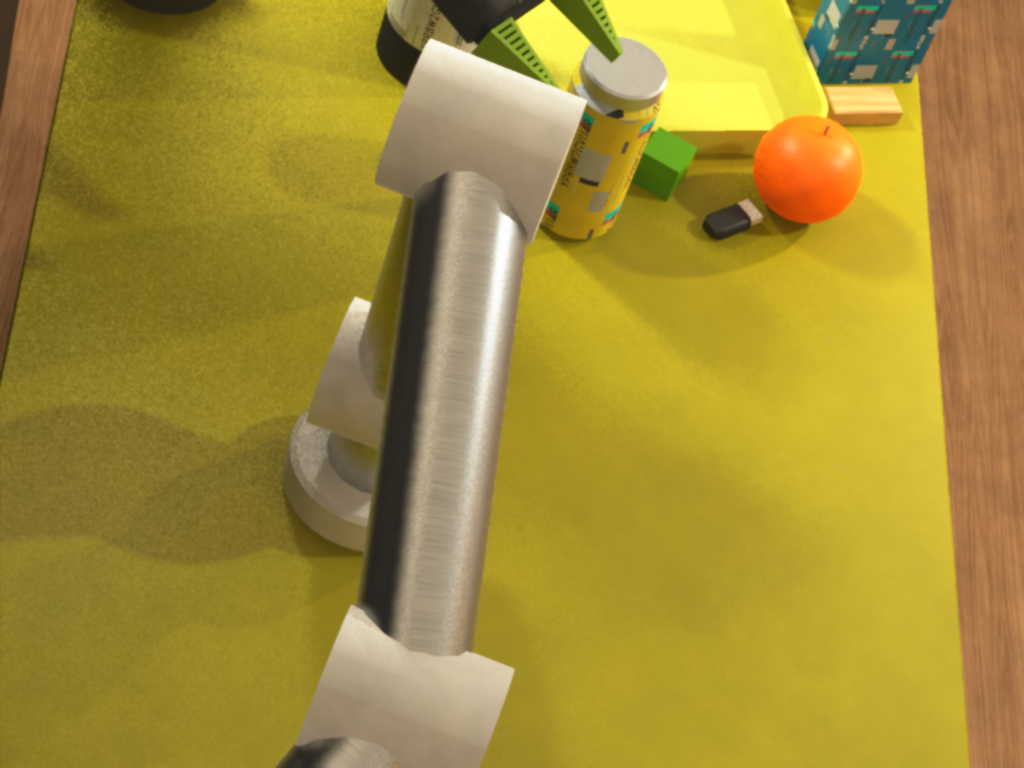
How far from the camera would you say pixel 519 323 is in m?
2.016

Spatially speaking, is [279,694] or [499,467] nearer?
[279,694]

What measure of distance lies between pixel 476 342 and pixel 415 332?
0.112 ft

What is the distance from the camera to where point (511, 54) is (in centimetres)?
183.4

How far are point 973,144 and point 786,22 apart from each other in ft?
3.735

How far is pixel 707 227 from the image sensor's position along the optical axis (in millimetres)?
2113

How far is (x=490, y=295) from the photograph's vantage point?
1.539 meters

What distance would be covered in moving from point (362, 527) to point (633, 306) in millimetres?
326

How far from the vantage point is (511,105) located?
1.550m

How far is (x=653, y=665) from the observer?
1.857 meters

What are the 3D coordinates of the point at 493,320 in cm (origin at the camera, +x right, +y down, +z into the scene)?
(-1.0, -3.5, 153.9)

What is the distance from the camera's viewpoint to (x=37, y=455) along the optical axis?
184.0 centimetres

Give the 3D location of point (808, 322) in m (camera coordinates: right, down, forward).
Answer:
(0.219, -0.045, 2.088)

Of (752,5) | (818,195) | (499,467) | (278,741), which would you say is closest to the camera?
(278,741)

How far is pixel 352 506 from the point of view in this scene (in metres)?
1.833

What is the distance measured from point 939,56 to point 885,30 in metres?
1.238

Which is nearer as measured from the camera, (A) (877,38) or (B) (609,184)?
(B) (609,184)
